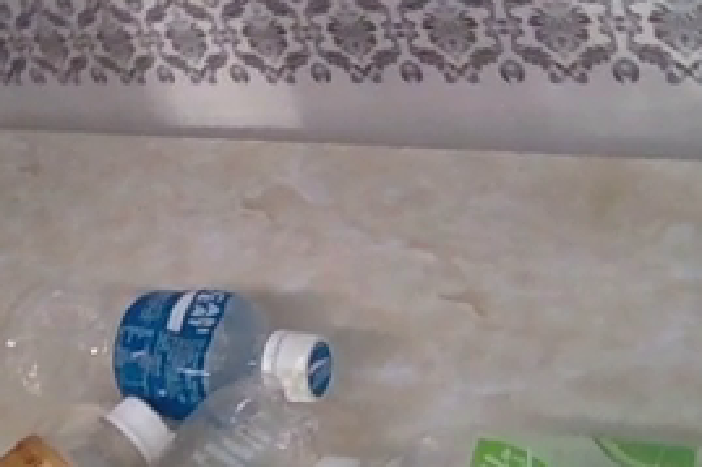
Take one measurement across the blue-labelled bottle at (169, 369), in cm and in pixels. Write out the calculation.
Physical size ≈ 5.7 cm
Edge pixels: (169, 290), (169, 416)
Size in the image = 416 - 290 = 126 px
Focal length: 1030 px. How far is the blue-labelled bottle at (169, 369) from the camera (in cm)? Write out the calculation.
Distance from the camera = focal length * physical size / size in the image = 1030 * 5.7 / 126 = 46.6 cm
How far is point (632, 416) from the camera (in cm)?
41.4
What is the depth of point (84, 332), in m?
0.565
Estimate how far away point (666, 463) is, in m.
0.329
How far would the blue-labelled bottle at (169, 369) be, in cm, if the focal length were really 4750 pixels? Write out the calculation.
Distance from the camera = focal length * physical size / size in the image = 4750 * 5.7 / 126 = 214.9 cm
